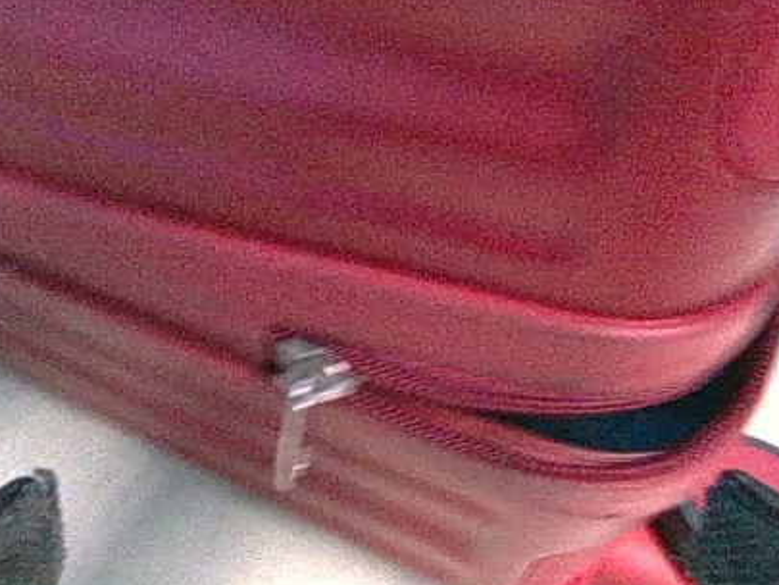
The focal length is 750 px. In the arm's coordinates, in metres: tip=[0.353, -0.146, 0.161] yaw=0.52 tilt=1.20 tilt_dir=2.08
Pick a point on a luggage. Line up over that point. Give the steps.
Luggage: at (362, 139)
Spot straight below the gripper: below the picture
Gap right in the picture: about -0.003 m
Gap up in the picture: about 0.047 m
Picture right, in the arm's axes = (cos(yaw), sin(yaw)) = (cos(0.52), sin(0.52)) = (0.868, 0.497)
Picture up, in the arm's axes = (-sin(yaw), cos(yaw)) = (-0.497, 0.868)
Move = gap right * picture right + gap up * picture up = -0.003 * (0.868, 0.497) + 0.047 * (-0.497, 0.868) = (-0.026, 0.039) m
Goal = tip + move = (0.353, -0.146) + (-0.026, 0.039) = (0.327, -0.107) m
Length of the move = sqrt((-0.026)^2 + 0.039^2) = 0.047 m
Already lined up (within 0.02 m)? 0.047 >= 0.02, so no
